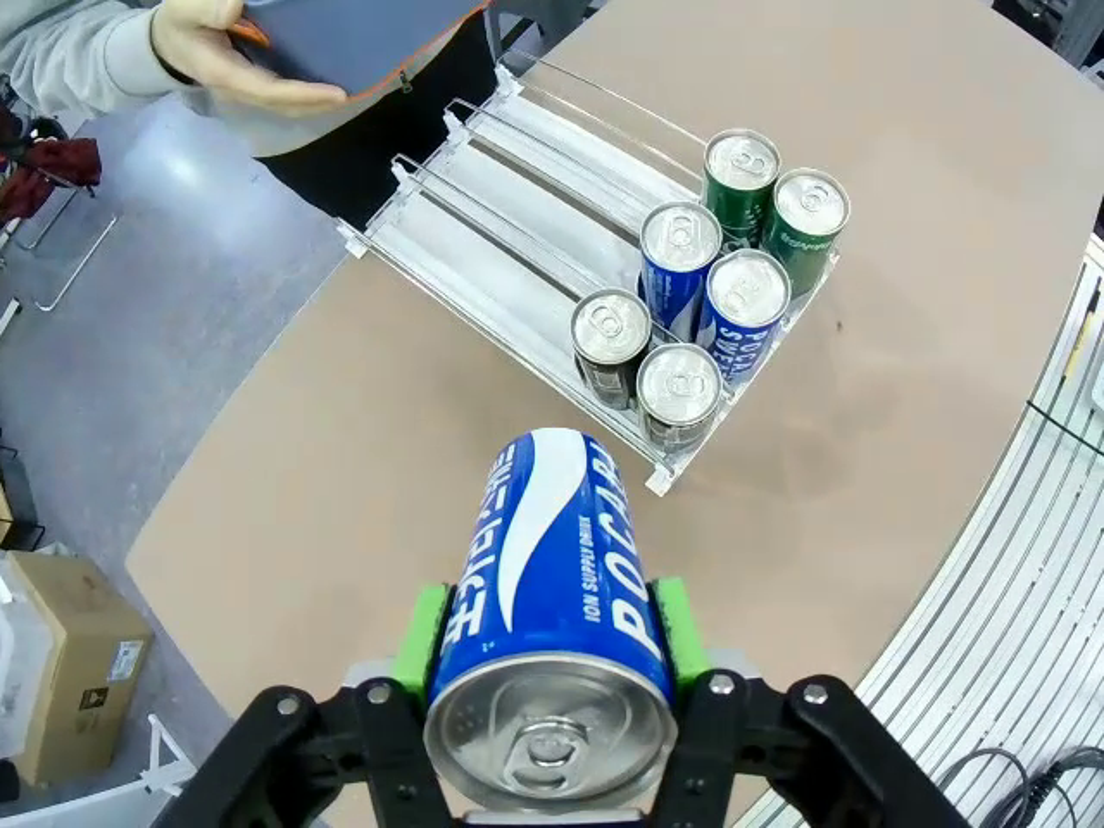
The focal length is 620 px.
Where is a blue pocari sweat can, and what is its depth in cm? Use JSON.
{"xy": [554, 685], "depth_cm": 10.2}
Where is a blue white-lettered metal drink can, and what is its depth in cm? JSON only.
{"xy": [680, 237], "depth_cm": 37.3}
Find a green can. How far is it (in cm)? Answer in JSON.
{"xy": [811, 214], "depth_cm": 36.2}
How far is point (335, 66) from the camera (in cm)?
32.4
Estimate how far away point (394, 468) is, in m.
0.520
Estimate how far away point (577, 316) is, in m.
0.392
